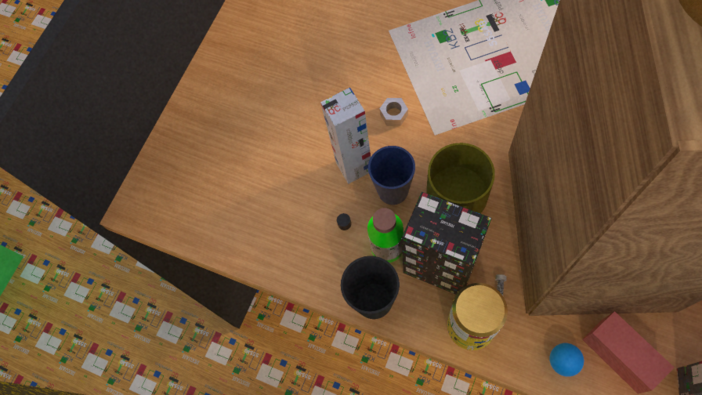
Input: Say whether the point at [9, 171] sits closer to the lens than the cap at [344, 222] does. True or false?
Output: true
Input: In three-dimensional space, how far apart are the box at [348, 134] and the ball at [566, 360], in cm?
Output: 40.3 centimeters
Input: closest to cam between the point at [528, 251] and the point at [481, 92]?
Output: the point at [528, 251]
Input: From the camera's point of view, which is nearer: the point at [232, 164] or the ball at [566, 360]?
Output: the ball at [566, 360]
Input: Give an estimate of the distance between the cap at [344, 222] and the point at [164, 19]. In cm, please.
Output: 41.2 centimeters
Input: If I'm looking through this camera, how far away is the box at [348, 134], in cm?
Output: 83.5 centimeters
Input: Let me check the distance from the point at [528, 251] to the point at [232, 164]. In cm, please.
Output: 46.8 centimeters
